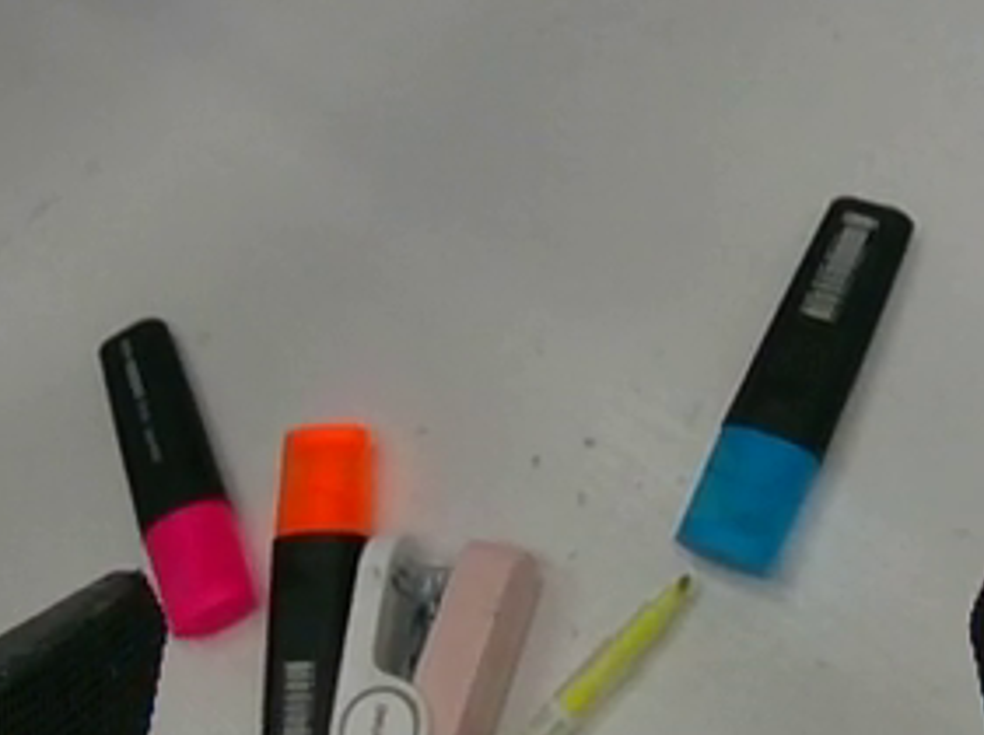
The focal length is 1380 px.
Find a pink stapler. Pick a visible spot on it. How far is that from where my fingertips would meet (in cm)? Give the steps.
Where the fingertips would meet: at (567, 576), depth ≈ 14.9 cm
Pink stapler: at (432, 642), depth ≈ 34.0 cm
Ahead = object depth - fingertip depth = 34.0 - 14.9 = 19.1 cm
Right of the fingertips ≈ -3.5 cm
Down from the fingertips ≈ 3.9 cm
Distance = √(ahead² + right² + down²) = √(19.1² + (-3.5)² + 3.9²) = 19.8 cm
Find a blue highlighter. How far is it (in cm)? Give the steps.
Position in the image: (789, 404)
Opposite edges: (754, 365), (845, 403)
Apparent size = √((845 - 754)² + (403 - 365)²) = 99 px
Actual size ≈ 2.5 cm
Distance from the camera = focal length × actual size / apparent size = 1380 × 2.5 / 99 = 34.8 cm
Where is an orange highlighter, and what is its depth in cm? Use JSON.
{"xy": [323, 530], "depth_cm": 37.2}
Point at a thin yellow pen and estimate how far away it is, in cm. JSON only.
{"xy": [611, 666], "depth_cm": 34.4}
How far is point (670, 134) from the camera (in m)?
0.41
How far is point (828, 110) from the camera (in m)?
0.40
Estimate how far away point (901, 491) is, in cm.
34.5
